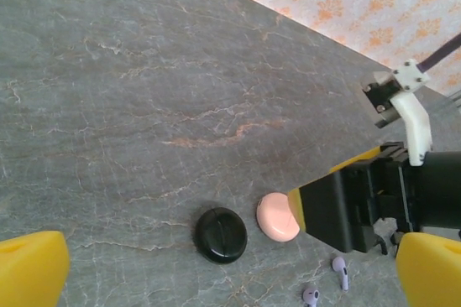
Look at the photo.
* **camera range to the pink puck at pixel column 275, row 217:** 32.8 centimeters.
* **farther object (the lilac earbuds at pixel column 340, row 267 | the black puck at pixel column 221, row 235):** The lilac earbuds.
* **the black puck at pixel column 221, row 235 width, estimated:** 4.9 centimeters.
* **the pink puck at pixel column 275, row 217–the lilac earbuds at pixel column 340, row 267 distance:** 9.5 centimeters.
